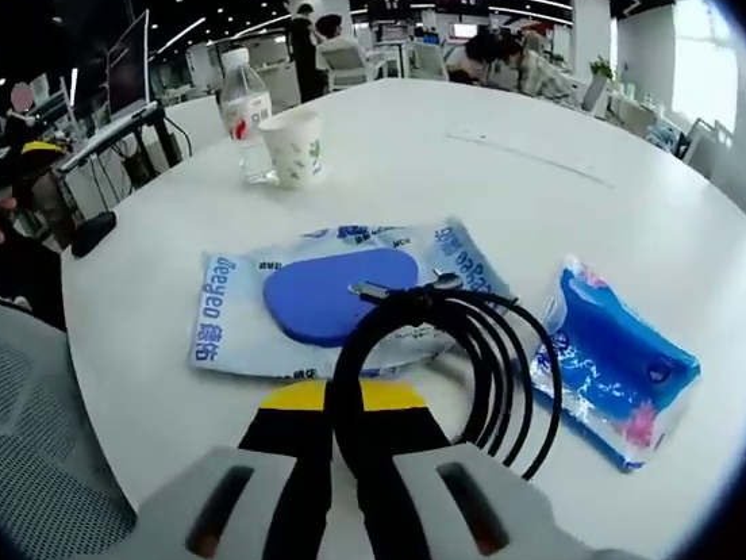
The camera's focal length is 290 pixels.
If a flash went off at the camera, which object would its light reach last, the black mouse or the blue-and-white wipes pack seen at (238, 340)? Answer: The black mouse
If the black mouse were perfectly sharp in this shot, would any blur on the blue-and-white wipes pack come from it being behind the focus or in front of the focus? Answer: In front of the focus
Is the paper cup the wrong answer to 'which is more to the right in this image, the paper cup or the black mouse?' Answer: No
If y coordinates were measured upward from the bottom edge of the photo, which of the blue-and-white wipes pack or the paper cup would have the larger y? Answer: The paper cup
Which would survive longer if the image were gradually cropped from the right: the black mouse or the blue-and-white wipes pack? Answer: The black mouse
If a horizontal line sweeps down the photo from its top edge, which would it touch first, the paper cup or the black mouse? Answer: The paper cup
